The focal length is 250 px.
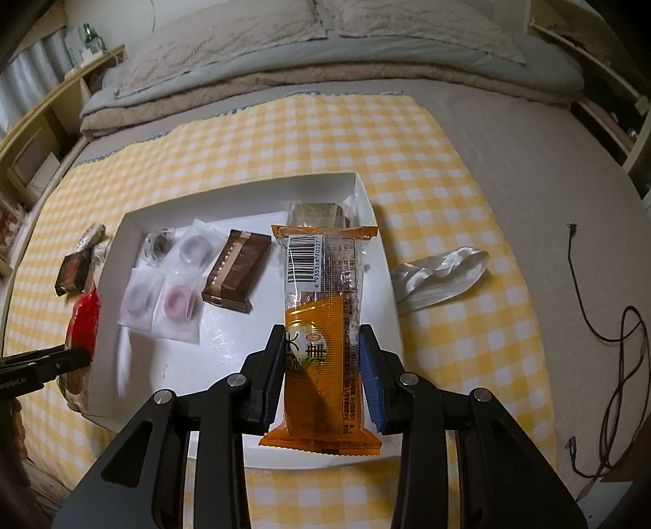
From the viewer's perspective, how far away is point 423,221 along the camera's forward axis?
27.3cm

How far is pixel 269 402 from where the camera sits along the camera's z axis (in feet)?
0.216

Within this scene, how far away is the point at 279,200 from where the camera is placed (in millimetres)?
281

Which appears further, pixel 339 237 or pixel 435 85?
pixel 435 85

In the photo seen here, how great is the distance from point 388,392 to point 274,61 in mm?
735

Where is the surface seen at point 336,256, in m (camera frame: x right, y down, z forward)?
(0.007, -0.005, 0.107)

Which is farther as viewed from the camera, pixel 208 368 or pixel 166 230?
pixel 166 230

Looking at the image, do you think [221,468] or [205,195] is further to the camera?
[205,195]

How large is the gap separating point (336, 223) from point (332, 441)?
193 mm

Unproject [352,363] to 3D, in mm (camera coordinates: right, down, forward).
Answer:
(13, 38, 94)

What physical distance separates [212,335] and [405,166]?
1.053 feet

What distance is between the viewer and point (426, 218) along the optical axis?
274 millimetres

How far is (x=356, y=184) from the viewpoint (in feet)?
0.867

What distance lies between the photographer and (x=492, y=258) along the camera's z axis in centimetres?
23.5

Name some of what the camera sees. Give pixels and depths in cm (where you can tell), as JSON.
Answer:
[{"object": "orange snack packet", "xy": [323, 321], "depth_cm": 9.8}, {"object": "tray", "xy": [134, 390], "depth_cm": 19.6}, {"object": "black cable", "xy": [622, 337]}, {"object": "brown chocolate bar", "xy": [235, 271], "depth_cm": 24.5}, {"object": "wrapped brown cake", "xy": [315, 212], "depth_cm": 24.9}, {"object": "crumpled clear wrapper", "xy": [441, 272]}]

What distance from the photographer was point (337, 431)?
8.4 cm

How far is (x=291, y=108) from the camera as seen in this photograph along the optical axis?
1.333 ft

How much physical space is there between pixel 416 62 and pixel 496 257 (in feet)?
2.055
